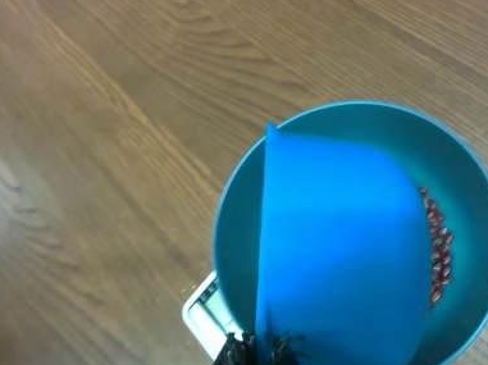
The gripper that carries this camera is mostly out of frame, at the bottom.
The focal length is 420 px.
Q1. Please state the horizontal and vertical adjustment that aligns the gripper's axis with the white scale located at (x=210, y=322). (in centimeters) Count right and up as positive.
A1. (-4.9, -15.8)

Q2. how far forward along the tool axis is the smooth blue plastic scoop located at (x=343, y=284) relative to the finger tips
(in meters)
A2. 0.012

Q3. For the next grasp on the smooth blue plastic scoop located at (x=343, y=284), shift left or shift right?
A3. right

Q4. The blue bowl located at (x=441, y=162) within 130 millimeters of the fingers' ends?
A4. no

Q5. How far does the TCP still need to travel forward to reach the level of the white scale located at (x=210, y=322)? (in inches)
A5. 8.1

